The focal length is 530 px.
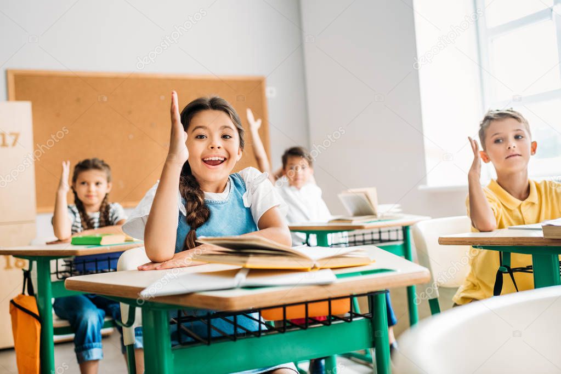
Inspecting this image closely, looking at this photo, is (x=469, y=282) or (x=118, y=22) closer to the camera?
(x=469, y=282)

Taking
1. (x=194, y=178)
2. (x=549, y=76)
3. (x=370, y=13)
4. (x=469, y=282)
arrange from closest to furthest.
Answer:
(x=194, y=178) < (x=469, y=282) < (x=549, y=76) < (x=370, y=13)

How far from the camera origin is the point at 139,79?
4.74 meters

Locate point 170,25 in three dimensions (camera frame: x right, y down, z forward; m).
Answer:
(-1.02, -1.50, 4.93)

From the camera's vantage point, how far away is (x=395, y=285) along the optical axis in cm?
89

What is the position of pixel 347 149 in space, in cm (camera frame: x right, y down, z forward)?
(58, -32, 460)

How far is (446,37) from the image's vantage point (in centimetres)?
369

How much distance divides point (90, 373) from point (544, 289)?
206 cm

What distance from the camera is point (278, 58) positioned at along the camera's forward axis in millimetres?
5293

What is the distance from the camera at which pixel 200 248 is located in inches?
51.8

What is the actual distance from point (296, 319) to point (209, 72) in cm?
424

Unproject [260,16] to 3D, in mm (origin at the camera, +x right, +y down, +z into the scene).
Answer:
(-195, -1681, 5250)

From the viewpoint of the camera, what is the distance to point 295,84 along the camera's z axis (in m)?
5.33

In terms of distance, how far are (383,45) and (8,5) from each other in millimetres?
3087

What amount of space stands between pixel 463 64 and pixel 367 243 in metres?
1.59

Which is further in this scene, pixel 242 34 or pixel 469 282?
pixel 242 34

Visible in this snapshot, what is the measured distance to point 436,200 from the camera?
3.66 metres

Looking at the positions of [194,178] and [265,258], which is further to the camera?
[194,178]

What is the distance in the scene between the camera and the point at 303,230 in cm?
264

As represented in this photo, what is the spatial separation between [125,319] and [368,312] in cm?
68

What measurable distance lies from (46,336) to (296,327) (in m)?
1.62

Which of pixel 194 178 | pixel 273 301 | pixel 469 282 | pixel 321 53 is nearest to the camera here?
pixel 273 301

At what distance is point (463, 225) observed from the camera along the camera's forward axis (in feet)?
7.16
